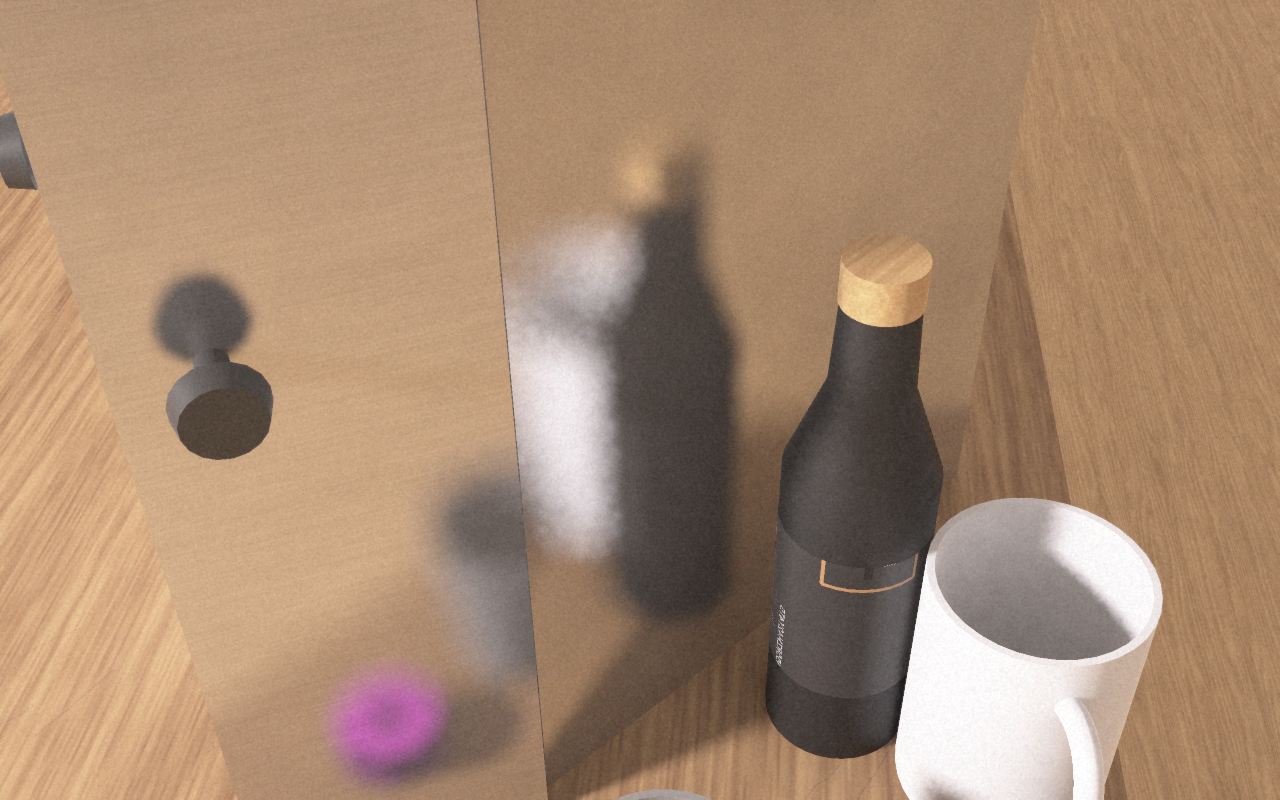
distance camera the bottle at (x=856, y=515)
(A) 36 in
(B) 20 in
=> B
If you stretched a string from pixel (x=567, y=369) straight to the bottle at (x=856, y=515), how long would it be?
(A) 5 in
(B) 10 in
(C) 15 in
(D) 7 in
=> A
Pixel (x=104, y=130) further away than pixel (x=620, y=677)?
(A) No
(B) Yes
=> A
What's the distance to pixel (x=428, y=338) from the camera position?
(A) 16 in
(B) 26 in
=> A
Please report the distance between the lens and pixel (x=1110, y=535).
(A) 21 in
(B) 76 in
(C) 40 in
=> A
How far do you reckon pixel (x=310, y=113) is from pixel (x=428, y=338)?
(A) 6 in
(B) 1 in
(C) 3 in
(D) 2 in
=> C
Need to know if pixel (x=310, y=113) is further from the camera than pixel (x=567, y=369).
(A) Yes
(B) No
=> B
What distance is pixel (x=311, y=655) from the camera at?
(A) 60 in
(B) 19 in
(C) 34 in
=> B
